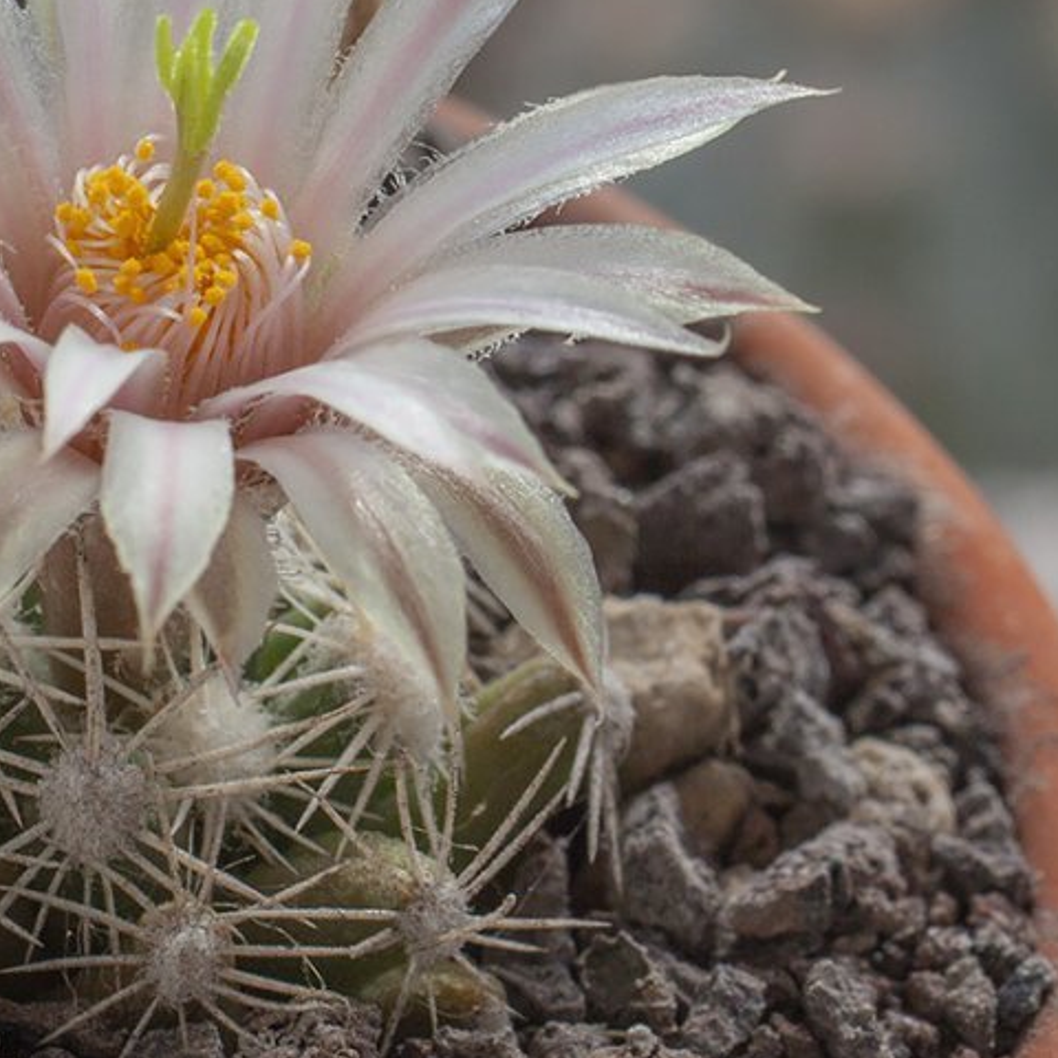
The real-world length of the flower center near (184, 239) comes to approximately 12 millimeters.
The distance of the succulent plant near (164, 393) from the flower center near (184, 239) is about 5 millimeters.
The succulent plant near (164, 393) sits 125 millimeters from the camera.
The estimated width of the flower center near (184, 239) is 8 millimeters.
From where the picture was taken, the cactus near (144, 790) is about 124 millimeters away.
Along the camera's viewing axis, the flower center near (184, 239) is 125 millimeters out.
